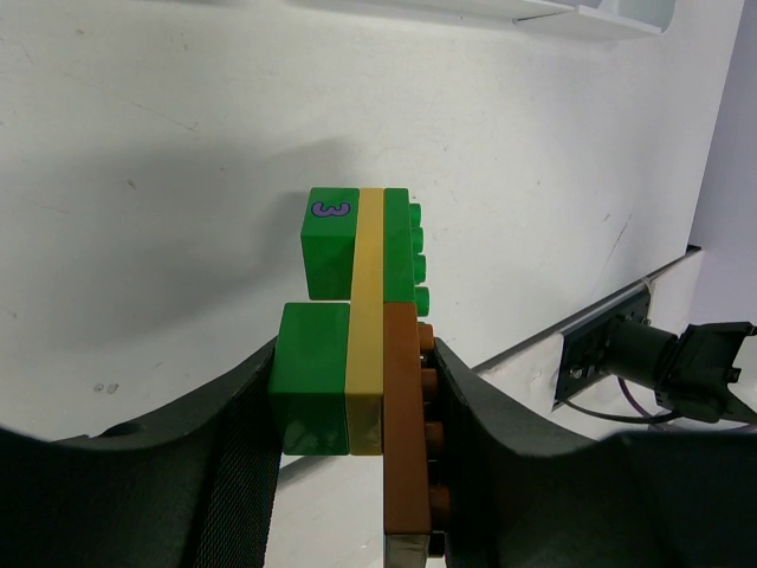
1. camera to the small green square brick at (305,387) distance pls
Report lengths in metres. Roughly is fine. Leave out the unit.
0.11
